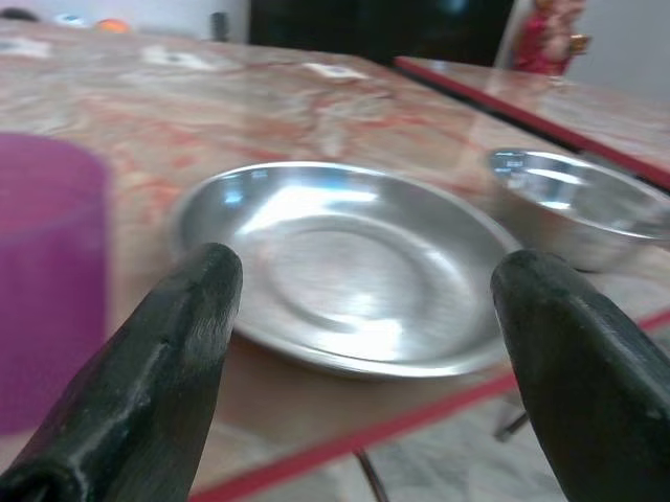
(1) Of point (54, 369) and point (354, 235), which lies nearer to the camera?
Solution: point (54, 369)
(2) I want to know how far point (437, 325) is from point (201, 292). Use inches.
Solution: 6.1 in
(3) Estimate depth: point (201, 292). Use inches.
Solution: 3.0 in
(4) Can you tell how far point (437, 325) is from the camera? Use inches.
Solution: 8.3 in
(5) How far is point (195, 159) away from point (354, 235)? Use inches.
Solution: 6.3 in
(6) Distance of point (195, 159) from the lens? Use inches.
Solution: 13.6 in
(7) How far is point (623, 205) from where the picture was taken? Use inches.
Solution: 12.9 in
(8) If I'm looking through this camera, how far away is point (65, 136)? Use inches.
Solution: 13.6 in
